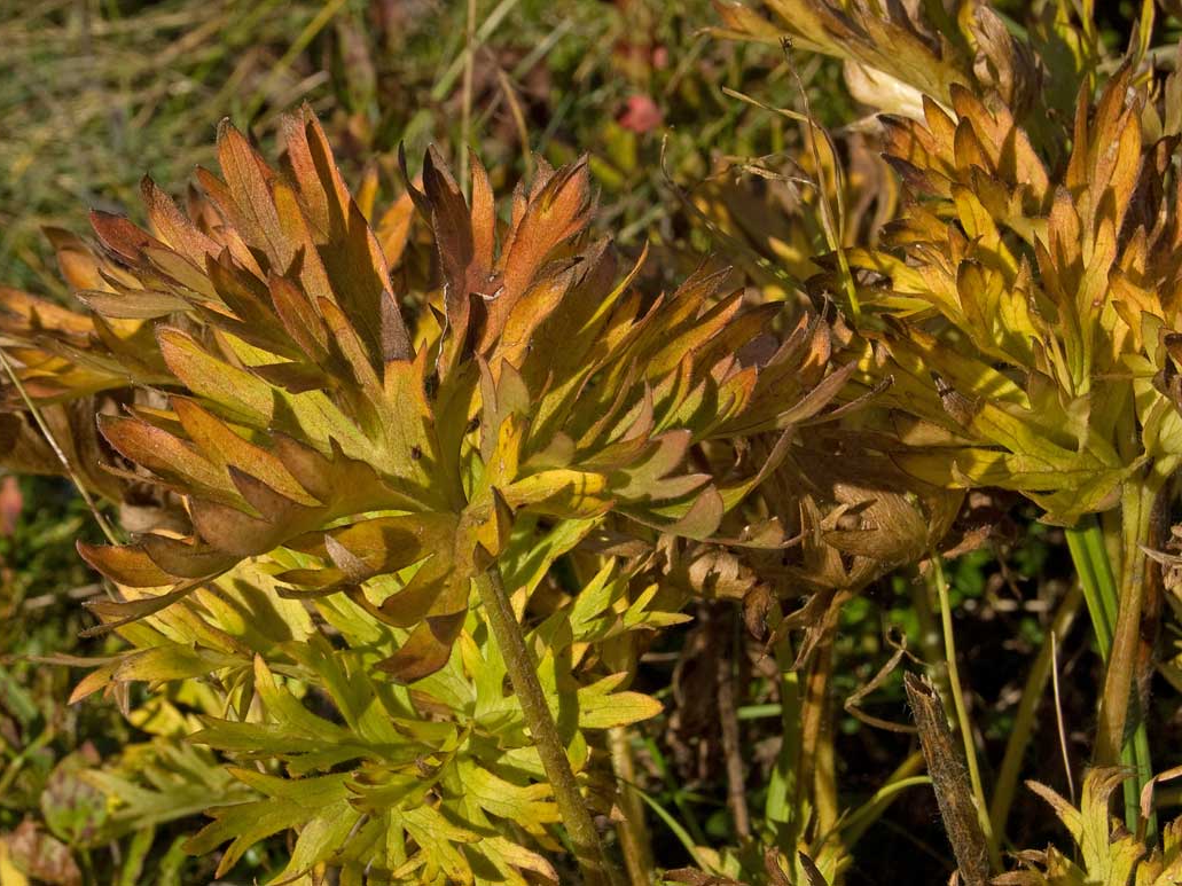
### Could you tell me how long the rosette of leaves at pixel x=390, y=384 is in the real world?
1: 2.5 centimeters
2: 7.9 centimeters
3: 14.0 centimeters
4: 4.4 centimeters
3: 14.0 centimeters

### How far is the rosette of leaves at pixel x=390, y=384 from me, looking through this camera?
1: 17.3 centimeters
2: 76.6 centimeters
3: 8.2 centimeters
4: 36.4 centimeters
4: 36.4 centimeters

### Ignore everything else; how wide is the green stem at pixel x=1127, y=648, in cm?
0.5 centimeters

